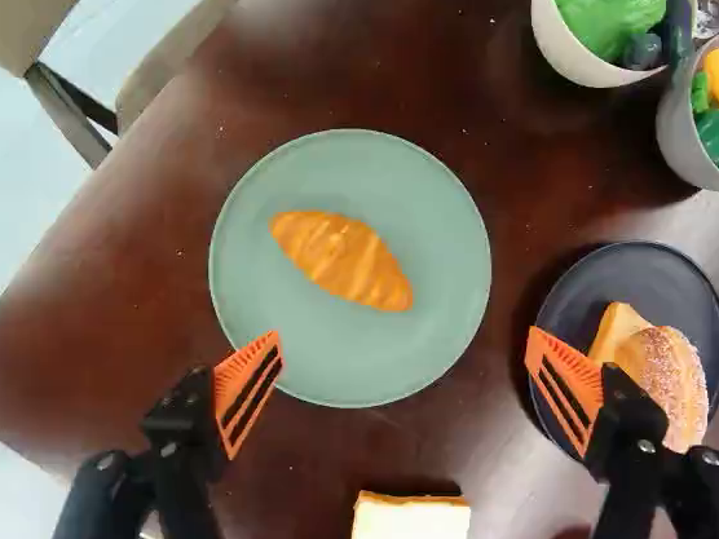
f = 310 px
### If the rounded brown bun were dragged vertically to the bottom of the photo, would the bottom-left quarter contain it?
No

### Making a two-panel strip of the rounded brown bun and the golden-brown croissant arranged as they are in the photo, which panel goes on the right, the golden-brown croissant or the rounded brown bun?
The rounded brown bun

